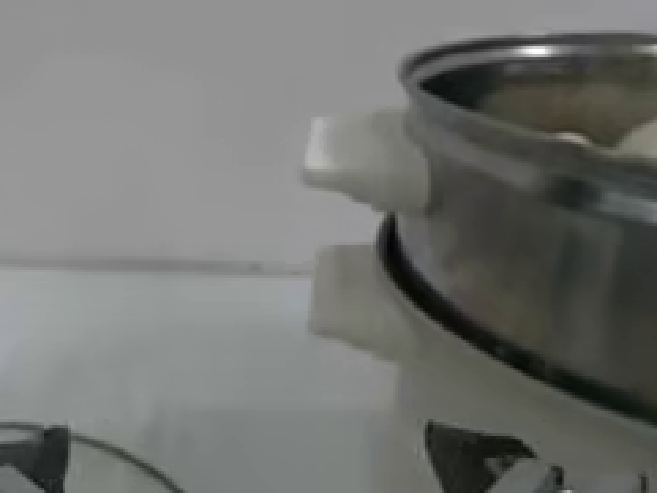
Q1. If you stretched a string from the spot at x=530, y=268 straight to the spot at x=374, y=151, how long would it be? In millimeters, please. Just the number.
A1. 80

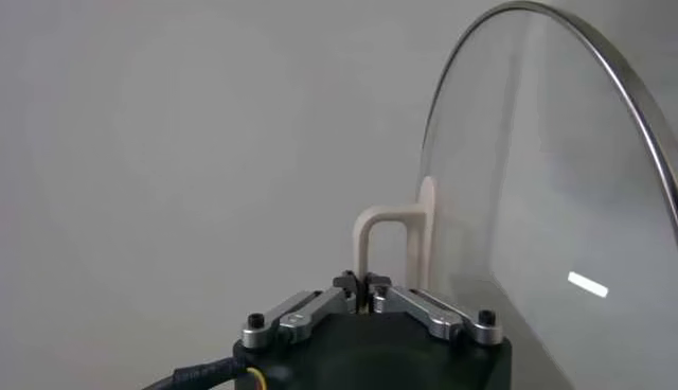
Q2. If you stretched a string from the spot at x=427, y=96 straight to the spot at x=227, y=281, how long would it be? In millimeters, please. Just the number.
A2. 476

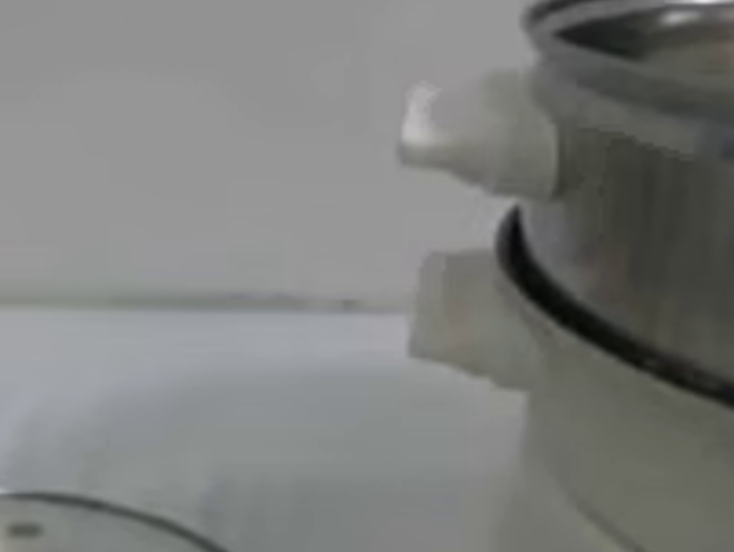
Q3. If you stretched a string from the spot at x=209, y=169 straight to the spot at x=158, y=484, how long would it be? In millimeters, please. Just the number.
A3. 237

